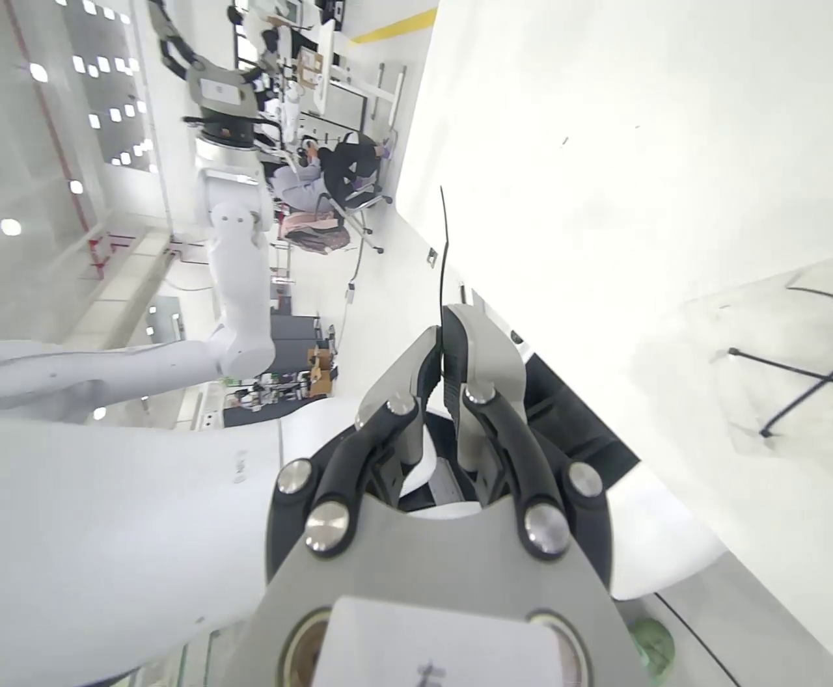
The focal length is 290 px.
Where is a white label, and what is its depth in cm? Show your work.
Location: (374, 643)
Endpoints: (324, 642), (557, 642)
Span in pixels = 557 - 324 = 233 px
Real span ≈ 3.6 cm
Depth = focal length × real span / span in pixels = 290 × 3.6 / 233 = 4.5 cm
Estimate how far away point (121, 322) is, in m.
4.63
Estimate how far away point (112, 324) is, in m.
4.55
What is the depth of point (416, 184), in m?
0.64
